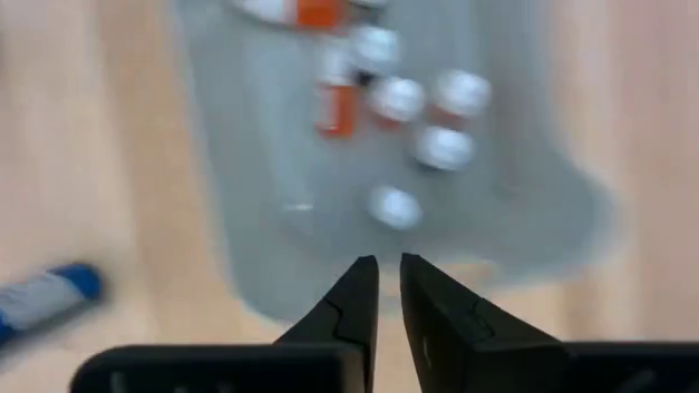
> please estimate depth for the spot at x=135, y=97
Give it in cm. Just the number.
19.4
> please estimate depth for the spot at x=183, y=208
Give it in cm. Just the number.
20.1
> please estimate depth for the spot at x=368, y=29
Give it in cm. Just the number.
19.2
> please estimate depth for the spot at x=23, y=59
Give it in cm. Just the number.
19.0
